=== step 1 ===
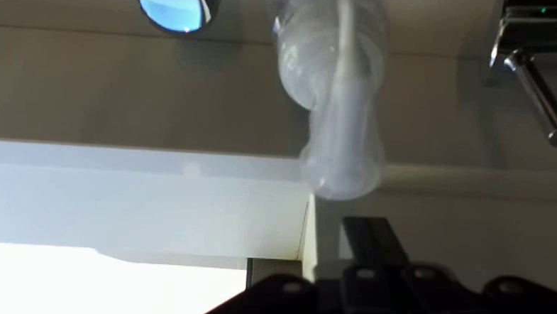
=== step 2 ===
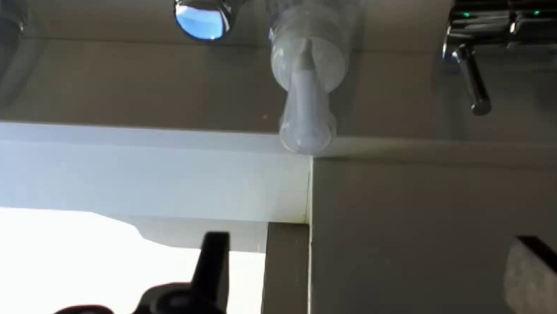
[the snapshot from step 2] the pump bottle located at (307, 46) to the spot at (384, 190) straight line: 12.9 cm
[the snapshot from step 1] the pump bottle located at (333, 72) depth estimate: 18.5 cm
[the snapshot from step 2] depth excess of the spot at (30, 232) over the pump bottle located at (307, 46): 35.8 cm
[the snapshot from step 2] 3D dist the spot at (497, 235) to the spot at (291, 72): 17.5 cm
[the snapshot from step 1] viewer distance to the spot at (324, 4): 20.8 cm
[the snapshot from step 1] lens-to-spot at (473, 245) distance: 27.5 cm
